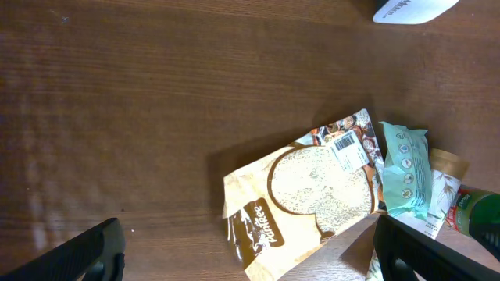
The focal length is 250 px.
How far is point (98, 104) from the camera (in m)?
0.299
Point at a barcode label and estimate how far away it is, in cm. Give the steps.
Pixel: (346, 140)
Edge pixels: (336, 146), (352, 138)
Span in the image = √((352 - 336)² + (146 - 138)²) = 18 px
Actual span ≈ 2.4 cm
Distance from the camera = focal length × actual span / span in the image = 250 × 2.4 / 18 = 33.3 cm
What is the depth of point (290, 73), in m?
0.332
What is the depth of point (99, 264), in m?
0.082
